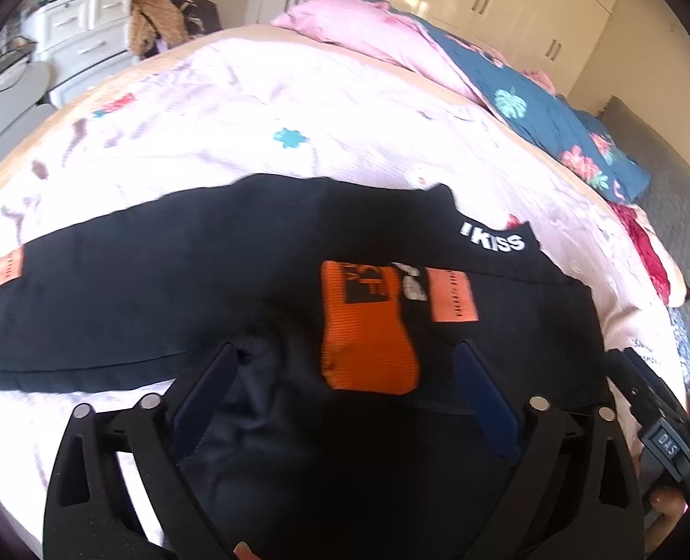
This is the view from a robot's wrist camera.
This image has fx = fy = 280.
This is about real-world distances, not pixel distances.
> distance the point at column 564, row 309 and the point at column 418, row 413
22.9 cm
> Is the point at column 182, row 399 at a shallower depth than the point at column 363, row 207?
yes
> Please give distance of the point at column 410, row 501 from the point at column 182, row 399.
13.4 cm
